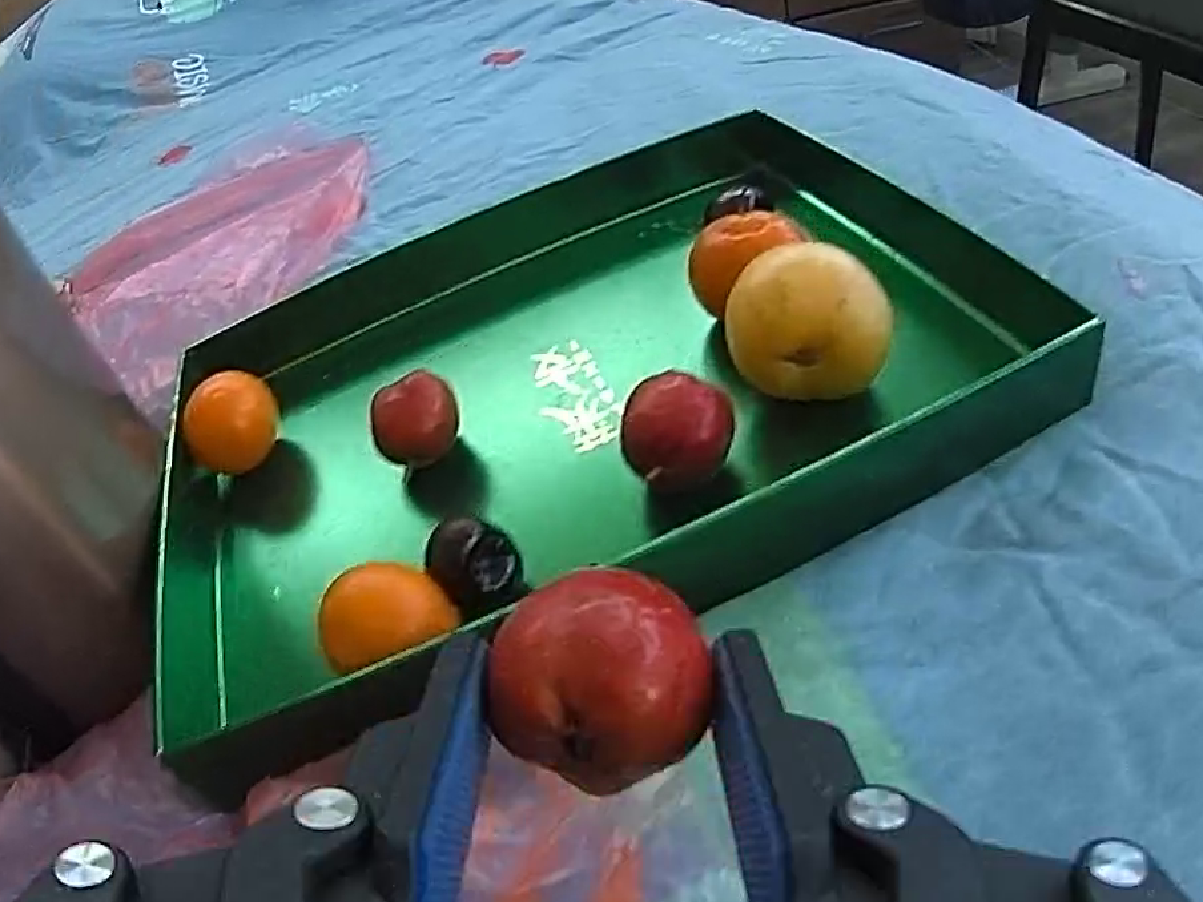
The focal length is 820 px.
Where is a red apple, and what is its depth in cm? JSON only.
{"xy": [599, 697], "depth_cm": 10.2}
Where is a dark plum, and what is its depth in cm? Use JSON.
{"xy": [477, 558], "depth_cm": 22.2}
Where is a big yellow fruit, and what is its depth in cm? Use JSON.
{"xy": [809, 322], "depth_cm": 23.6}
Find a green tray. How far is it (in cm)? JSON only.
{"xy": [969, 402], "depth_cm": 20.8}
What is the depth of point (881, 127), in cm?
39.0
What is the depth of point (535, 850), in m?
0.162
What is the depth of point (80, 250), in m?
0.601
